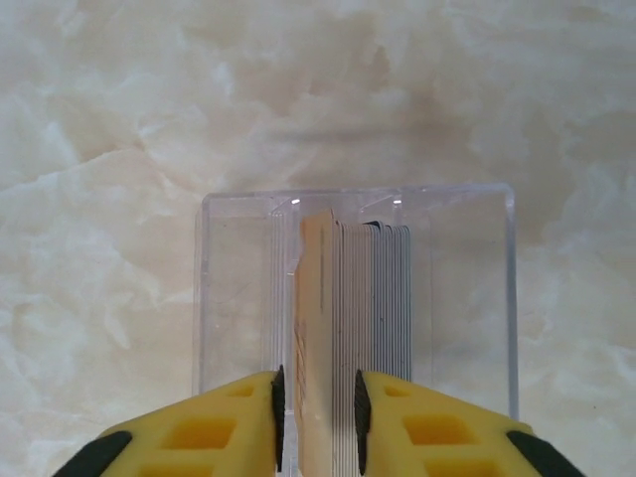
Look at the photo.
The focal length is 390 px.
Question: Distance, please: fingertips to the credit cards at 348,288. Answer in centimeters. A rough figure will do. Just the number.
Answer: 3

